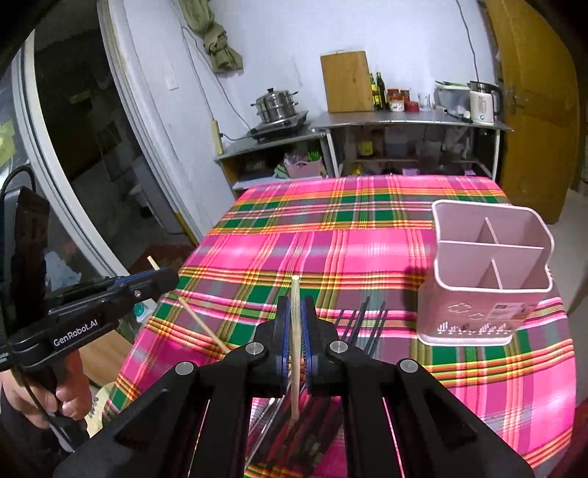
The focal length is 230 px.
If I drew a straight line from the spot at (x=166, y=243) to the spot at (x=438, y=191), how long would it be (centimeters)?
232.6 cm

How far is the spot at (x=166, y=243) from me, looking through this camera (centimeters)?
207.8 cm

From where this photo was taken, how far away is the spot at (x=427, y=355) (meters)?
0.212 m

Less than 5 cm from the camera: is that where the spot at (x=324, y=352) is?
no

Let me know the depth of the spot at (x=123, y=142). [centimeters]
211.6 cm

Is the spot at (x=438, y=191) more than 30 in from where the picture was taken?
no

